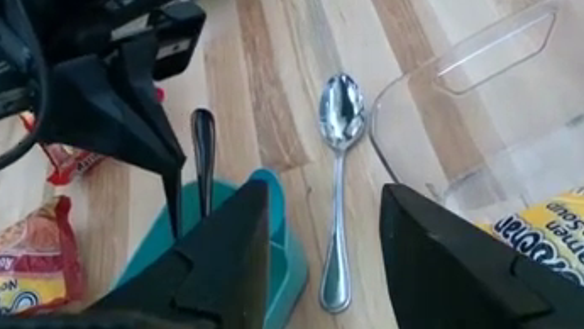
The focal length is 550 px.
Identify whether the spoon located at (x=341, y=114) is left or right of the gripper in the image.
right
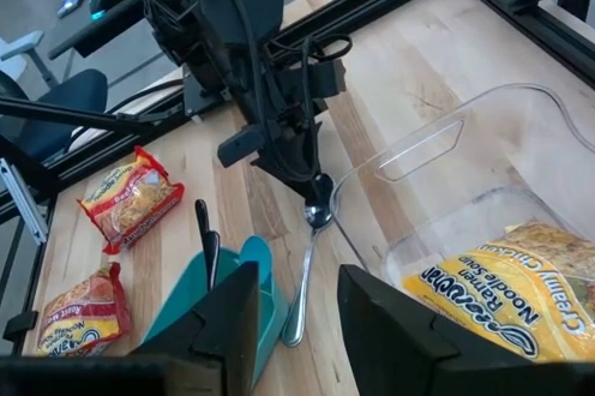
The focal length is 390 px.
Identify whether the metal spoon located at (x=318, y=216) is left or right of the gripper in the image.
right
